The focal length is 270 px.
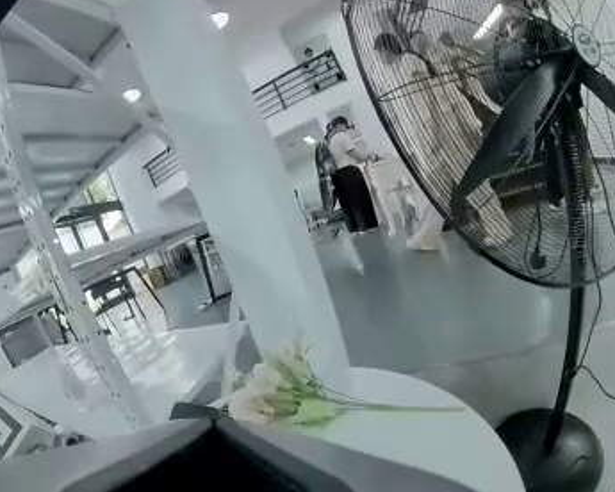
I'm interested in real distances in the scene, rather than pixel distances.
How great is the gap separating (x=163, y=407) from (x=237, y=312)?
15.29 inches

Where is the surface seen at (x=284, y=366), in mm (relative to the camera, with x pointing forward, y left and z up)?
(354, 26, -167)

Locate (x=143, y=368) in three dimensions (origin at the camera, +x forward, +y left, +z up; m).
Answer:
(0.759, 0.561, -0.429)

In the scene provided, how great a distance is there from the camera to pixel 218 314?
2.310m

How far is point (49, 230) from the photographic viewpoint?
1.047 feet

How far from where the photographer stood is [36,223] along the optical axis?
0.303 metres

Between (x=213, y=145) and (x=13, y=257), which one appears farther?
(x=13, y=257)

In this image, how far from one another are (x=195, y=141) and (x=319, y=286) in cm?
55.3

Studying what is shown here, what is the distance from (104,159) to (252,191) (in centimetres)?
73.9

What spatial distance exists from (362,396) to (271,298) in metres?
0.445

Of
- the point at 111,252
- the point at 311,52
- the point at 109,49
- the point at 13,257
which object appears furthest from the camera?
the point at 311,52

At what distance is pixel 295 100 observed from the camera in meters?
5.782

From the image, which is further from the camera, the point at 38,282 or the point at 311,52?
the point at 311,52

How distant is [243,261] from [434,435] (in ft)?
1.992

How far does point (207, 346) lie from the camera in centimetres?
82.6

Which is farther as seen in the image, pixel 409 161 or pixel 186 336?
pixel 186 336

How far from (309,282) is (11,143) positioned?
2.517 feet

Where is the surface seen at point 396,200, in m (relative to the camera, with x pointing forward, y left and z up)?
(3.149, -1.004, 0.513)

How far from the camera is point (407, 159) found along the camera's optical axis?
0.401 meters

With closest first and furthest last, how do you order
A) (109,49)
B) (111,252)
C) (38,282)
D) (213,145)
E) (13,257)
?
(38,282)
(111,252)
(213,145)
(109,49)
(13,257)

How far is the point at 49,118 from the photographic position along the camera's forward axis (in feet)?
1.603

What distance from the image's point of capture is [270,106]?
5833 millimetres

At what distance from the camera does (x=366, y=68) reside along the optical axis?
0.377 meters
